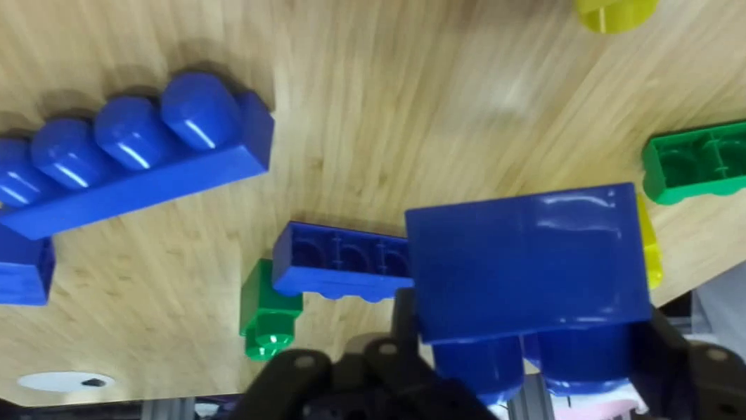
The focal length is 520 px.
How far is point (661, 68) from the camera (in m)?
0.227
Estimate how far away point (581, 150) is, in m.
0.277
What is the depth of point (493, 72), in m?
0.216
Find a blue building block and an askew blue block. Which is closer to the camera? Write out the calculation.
Blue building block: pixel (154, 153), depth ≈ 19.8 cm
Askew blue block: pixel (338, 262), depth ≈ 31.7 cm
Comparison: 19.8 < 31.7
Answer: blue building block
